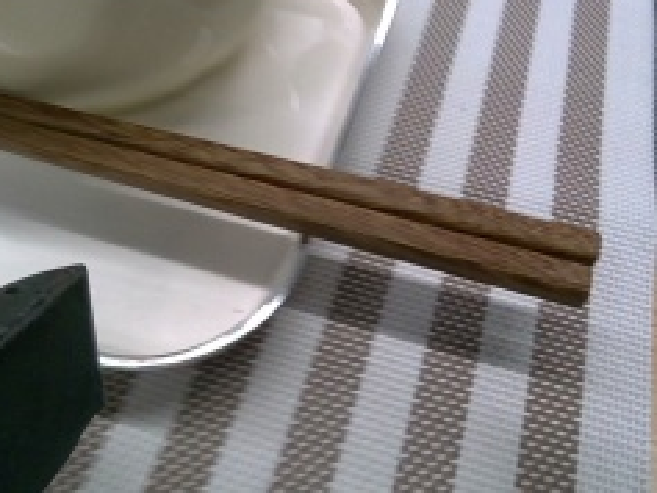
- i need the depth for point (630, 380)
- I'd say 127 millimetres.
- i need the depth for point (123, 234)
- I'd say 145 millimetres.
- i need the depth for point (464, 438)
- I'd say 120 millimetres.
